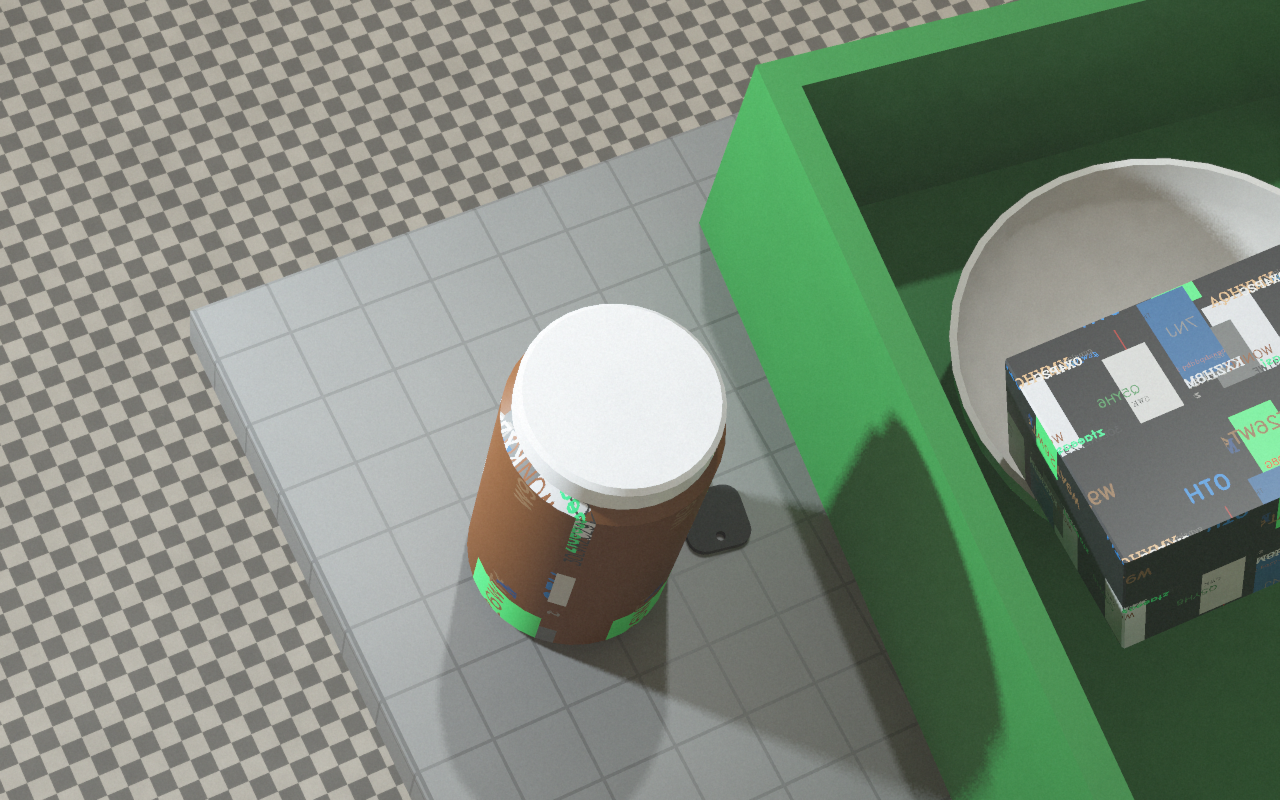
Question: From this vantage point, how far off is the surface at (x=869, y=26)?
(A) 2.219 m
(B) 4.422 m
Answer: A

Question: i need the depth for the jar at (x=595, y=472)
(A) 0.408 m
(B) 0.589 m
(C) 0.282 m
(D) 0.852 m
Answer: D

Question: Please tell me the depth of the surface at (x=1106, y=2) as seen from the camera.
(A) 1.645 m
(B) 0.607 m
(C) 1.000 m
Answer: C

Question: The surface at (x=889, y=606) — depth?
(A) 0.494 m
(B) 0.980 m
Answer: B

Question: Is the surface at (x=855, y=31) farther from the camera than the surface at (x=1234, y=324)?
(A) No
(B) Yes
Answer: B

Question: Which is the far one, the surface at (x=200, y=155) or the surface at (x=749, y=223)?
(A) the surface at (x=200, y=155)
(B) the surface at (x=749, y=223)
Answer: A

